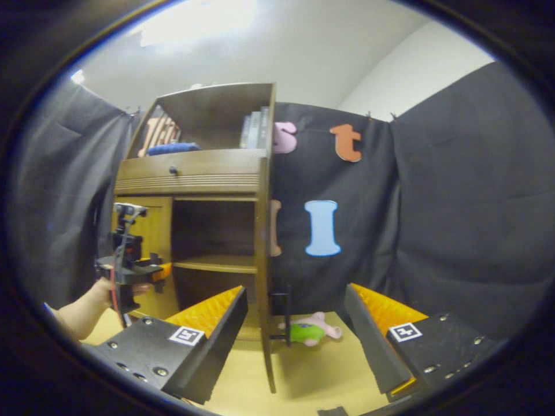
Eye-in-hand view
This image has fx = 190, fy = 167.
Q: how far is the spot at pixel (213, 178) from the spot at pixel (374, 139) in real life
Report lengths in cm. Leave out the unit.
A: 101.8
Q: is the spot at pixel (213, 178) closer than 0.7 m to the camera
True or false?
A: True
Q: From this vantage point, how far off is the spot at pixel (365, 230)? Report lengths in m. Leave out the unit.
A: 0.875
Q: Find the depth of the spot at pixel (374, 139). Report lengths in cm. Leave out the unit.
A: 99.3
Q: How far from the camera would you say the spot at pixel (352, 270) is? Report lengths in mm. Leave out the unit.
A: 850
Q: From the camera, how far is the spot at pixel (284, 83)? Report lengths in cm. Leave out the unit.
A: 181.1
